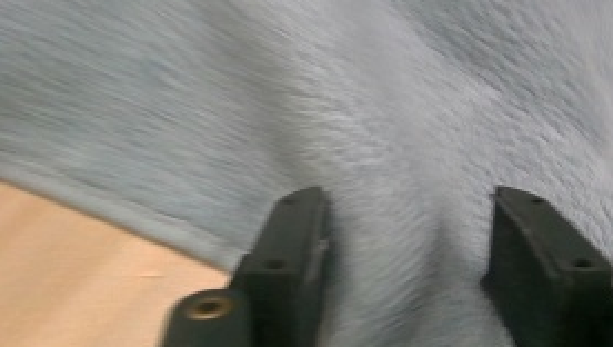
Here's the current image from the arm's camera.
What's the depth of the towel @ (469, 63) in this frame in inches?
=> It's roughly 6.2 in from the lens.
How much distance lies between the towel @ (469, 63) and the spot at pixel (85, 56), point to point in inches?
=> Just about 4.4 in.
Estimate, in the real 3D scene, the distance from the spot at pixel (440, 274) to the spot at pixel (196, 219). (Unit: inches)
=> I get 2.2 in.
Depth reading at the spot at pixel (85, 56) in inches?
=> 4.9 in or so.
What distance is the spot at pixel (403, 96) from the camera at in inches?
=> Depth: 5.3 in.
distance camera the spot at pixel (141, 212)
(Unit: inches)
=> Maybe 4.4 in.
